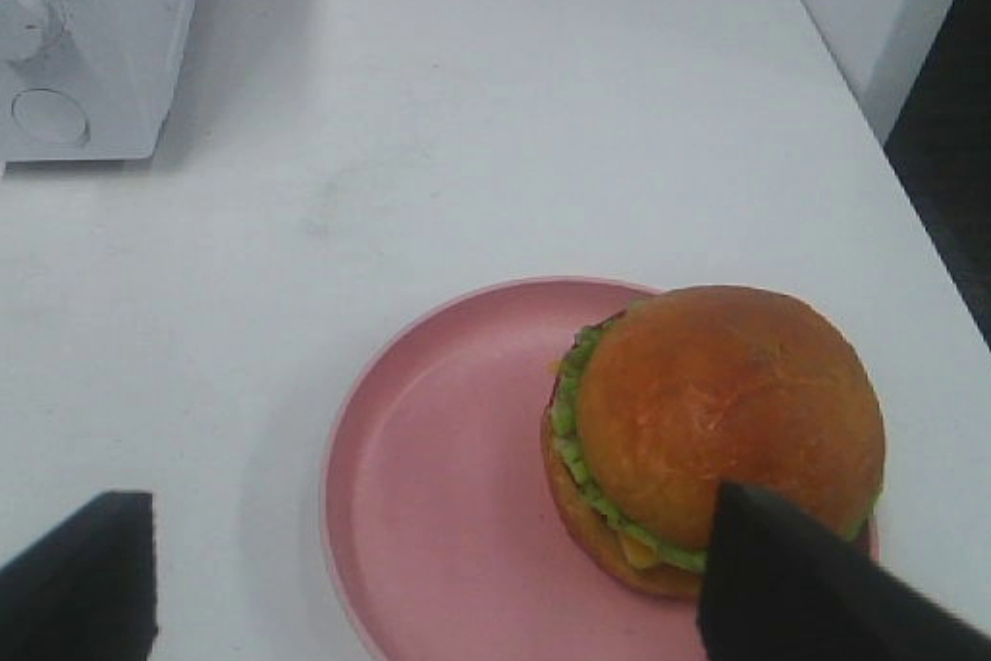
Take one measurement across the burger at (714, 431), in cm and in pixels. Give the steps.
Real size ≈ 11.7 cm
Opposite edges: (553, 493), (866, 374)
Size in the image = sqrt((866 - 553)^2 + (493 - 374)^2) = 335 px
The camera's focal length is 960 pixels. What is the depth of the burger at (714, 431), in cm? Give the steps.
Depth = focal length * real size / size in the image = 960 * 11.7 / 335 = 33.5 cm
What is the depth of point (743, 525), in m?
0.11
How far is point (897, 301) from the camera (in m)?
0.47
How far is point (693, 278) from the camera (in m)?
0.48
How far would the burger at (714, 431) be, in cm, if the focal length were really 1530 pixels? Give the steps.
Depth = focal length * real size / size in the image = 1530 * 11.7 / 335 = 53.4 cm
